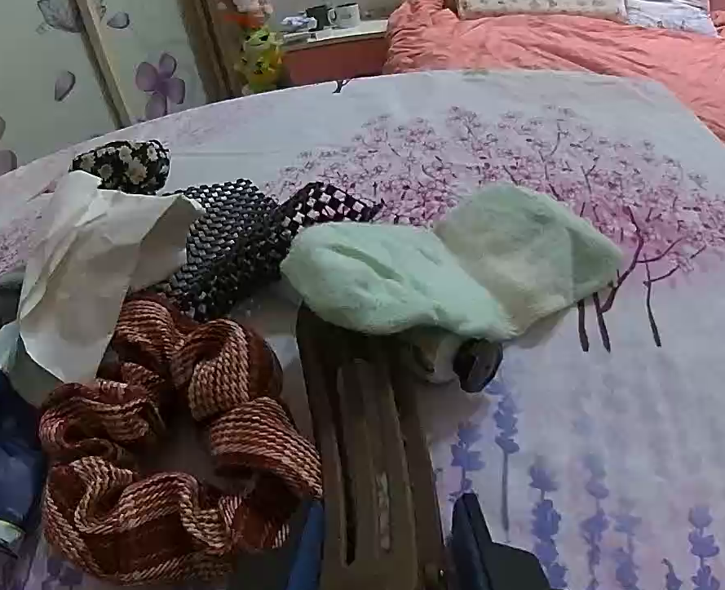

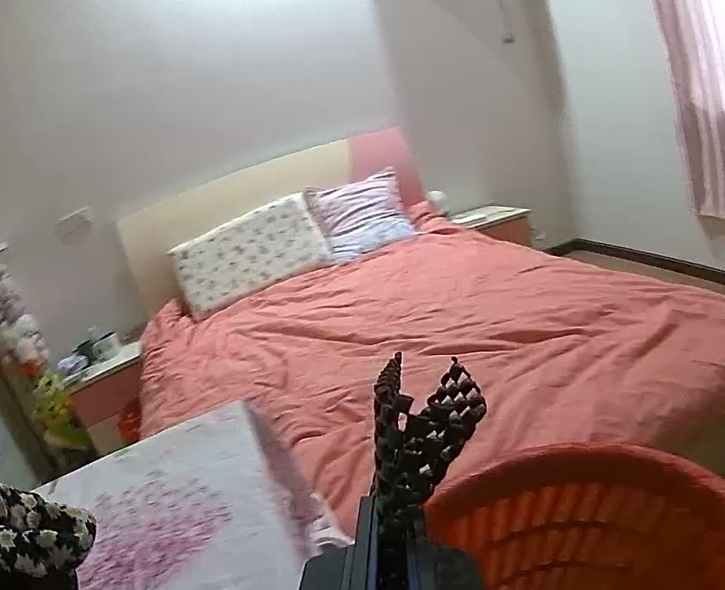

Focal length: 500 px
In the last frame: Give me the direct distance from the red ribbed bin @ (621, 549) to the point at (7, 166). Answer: 258.8 centimetres
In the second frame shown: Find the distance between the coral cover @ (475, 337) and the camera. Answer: 114.7 centimetres
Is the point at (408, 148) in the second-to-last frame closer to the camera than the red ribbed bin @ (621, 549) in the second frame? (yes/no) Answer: yes
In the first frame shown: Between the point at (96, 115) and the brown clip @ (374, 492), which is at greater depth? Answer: the point at (96, 115)
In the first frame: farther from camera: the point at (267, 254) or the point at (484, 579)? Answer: the point at (267, 254)
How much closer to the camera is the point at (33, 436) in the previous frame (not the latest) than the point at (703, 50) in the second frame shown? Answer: 152.0 centimetres
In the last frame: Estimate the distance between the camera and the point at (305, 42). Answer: 228.2 centimetres
